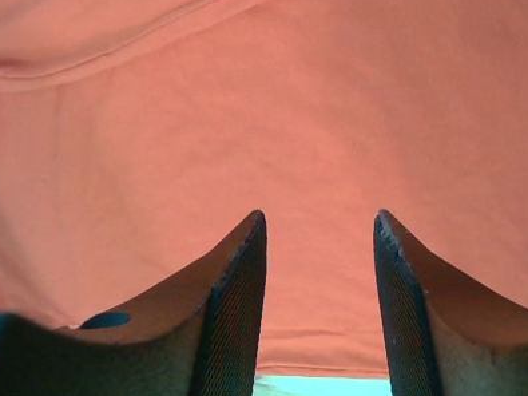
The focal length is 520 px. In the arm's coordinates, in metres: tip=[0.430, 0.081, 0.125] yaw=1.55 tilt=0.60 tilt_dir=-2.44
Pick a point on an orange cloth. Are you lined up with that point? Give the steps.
Orange cloth: at (320, 30)
Spot straight below the gripper: (416, 109)
Error right in the picture ≈ -0.047 m
Error up in the picture ≈ 0.032 m
Picture right, in the arm's axes = (cos(yaw), sin(yaw)) = (cos(1.55), sin(1.55)) = (0.021, 1.000)
Picture up, in the arm's axes = (-sin(yaw), cos(yaw)) = (-1.000, 0.021)
Move = error right * picture right + error up * picture up = -0.047 * (0.021, 1.000) + 0.032 * (-1.000, 0.021) = (-0.033, -0.046) m
Target = tip + move = (0.430, 0.081) + (-0.033, -0.046) = (0.397, 0.035) m
Length of the move = sqrt((-0.033)^2 + (-0.046)^2) = 0.057 m
Lined up (within 0.02 m)? 0.057 >= 0.02, so no
